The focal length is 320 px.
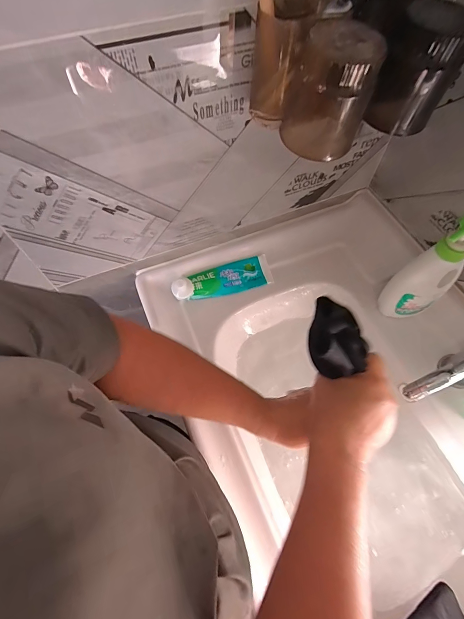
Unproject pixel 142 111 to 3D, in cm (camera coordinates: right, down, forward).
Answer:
(-9.5, -21.1, 33.8)

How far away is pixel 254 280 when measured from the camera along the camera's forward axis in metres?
0.575

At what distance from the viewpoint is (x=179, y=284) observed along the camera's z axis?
0.513m

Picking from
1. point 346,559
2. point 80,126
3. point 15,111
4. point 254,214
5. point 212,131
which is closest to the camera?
point 346,559

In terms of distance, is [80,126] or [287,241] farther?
[287,241]

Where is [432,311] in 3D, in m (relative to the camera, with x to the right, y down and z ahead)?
(0.337, 0.004, 0.532)

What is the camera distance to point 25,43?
0.842ft

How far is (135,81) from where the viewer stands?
0.314 metres

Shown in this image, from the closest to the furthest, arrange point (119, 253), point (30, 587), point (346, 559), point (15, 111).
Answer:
point (30, 587) → point (346, 559) → point (15, 111) → point (119, 253)

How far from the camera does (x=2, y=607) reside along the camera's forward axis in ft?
0.402

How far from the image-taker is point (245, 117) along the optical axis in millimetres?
390

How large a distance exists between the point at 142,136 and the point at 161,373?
0.265 m

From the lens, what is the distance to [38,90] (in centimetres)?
28.5

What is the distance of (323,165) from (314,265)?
0.552 ft

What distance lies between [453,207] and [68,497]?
573 millimetres

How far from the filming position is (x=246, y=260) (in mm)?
580

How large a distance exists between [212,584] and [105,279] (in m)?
0.442

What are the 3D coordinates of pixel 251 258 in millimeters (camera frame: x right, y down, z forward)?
(35, -94, 582)

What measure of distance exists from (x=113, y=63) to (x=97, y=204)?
16.1 cm

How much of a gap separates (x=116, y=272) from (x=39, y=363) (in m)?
0.362

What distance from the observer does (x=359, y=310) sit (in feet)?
1.874

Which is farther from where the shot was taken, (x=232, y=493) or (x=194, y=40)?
(x=232, y=493)

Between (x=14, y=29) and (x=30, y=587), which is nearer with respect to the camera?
(x=30, y=587)
